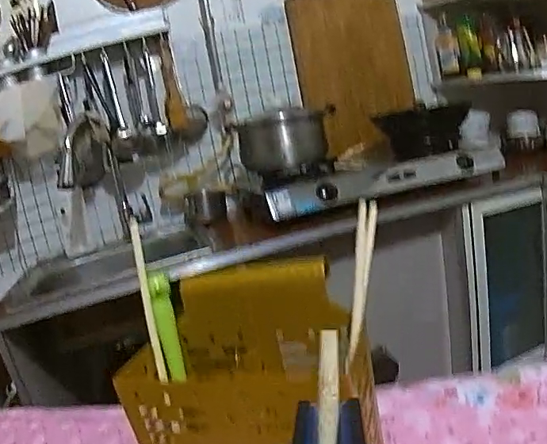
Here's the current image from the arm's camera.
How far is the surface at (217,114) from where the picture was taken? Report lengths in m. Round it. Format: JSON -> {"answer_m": 1.5}
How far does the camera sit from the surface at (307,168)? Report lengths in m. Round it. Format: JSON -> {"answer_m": 1.3}
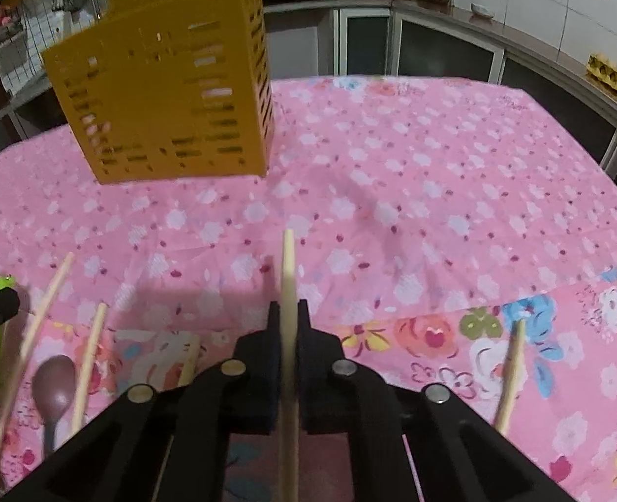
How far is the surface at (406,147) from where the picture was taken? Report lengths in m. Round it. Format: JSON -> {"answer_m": 0.2}
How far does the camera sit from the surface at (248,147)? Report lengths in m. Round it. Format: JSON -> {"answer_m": 0.2}
